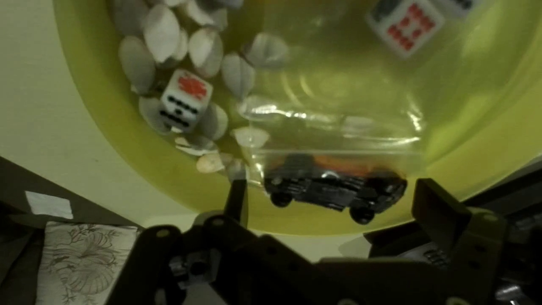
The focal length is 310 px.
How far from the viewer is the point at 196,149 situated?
0.449 feet

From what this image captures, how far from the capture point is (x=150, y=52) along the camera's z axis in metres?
0.104

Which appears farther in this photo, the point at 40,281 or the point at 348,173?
the point at 40,281

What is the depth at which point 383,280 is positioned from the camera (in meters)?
0.088

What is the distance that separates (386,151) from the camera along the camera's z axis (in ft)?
0.466

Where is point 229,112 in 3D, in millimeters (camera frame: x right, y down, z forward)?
(-18, -17, 127)

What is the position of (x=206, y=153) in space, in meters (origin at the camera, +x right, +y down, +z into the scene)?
(-0.030, 0.000, 0.141)

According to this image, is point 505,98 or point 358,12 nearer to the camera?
point 358,12

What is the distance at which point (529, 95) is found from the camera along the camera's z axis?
0.132 metres

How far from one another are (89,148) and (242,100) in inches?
3.27

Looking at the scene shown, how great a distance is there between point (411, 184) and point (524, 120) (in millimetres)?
55

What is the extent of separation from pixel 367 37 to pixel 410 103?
39 millimetres

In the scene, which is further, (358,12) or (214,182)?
(214,182)

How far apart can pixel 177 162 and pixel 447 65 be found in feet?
0.391

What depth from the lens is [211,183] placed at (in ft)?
0.495

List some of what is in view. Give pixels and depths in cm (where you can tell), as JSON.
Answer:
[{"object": "toy car", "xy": [330, 190], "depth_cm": 14.6}, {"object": "clear plastic bag", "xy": [339, 144]}]

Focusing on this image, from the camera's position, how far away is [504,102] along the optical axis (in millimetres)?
136

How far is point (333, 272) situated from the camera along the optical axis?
8.8 cm
